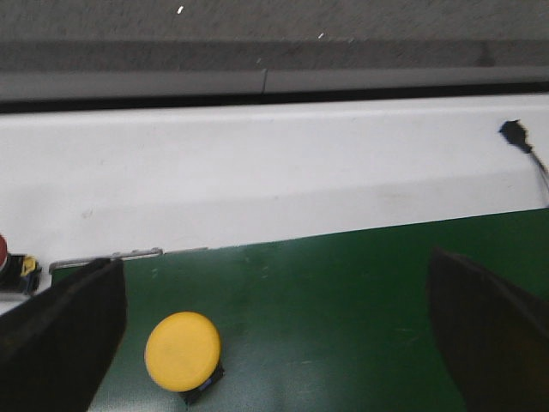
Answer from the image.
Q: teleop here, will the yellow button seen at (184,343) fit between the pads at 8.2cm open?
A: yes
